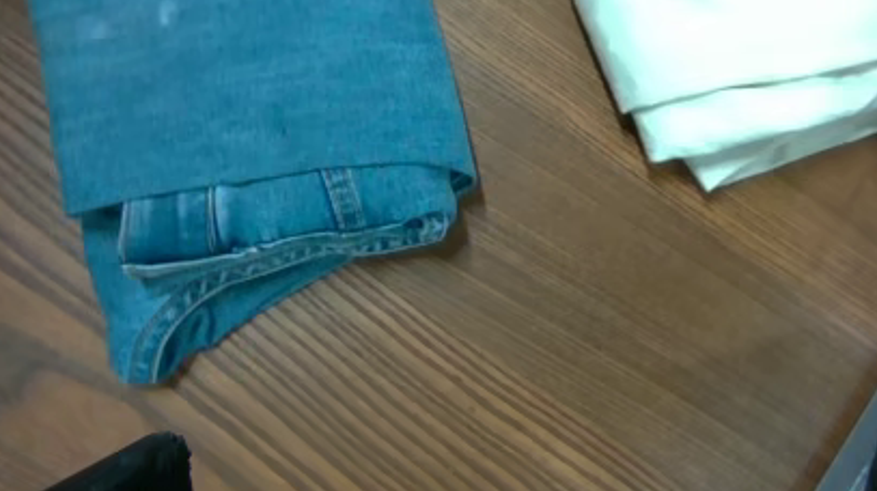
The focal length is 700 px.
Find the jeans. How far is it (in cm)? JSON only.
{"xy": [257, 119], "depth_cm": 30.0}
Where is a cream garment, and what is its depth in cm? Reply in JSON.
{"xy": [744, 5], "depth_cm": 35.0}
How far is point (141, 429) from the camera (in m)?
0.319
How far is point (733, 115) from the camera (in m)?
0.348
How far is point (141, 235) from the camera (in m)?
0.287
